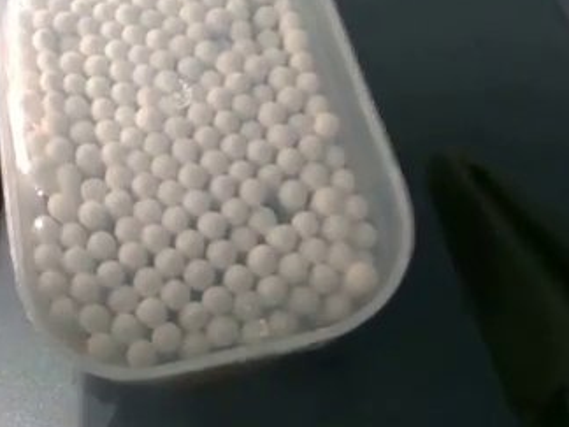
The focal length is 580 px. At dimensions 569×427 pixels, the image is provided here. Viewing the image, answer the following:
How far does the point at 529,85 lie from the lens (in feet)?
0.668

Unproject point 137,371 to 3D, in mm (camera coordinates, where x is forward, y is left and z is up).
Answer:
(85, 22, -24)

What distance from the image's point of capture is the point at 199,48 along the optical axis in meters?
0.101

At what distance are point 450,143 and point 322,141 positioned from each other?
10.2cm

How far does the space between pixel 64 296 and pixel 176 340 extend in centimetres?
1.9

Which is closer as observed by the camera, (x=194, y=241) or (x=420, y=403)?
(x=194, y=241)

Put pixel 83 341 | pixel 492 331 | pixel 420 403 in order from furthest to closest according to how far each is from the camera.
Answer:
1. pixel 420 403
2. pixel 492 331
3. pixel 83 341

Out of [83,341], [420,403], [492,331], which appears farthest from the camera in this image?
[420,403]

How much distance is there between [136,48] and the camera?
0.330 ft

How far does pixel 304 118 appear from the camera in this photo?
0.329 ft

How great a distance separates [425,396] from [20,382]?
0.355 feet

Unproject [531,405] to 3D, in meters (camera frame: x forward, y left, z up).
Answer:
(0.098, -0.037, -0.029)

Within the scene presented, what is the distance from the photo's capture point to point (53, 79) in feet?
0.320

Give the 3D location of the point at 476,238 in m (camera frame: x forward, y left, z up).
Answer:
(0.110, -0.033, -0.004)

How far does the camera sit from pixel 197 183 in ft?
0.320

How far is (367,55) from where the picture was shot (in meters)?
0.198

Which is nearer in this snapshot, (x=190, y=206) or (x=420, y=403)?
(x=190, y=206)

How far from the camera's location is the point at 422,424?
16.2 centimetres

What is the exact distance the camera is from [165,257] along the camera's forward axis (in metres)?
0.092

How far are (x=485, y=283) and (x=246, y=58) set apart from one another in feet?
0.187

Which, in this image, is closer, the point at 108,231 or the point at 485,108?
the point at 108,231

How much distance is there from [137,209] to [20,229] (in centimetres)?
2.1
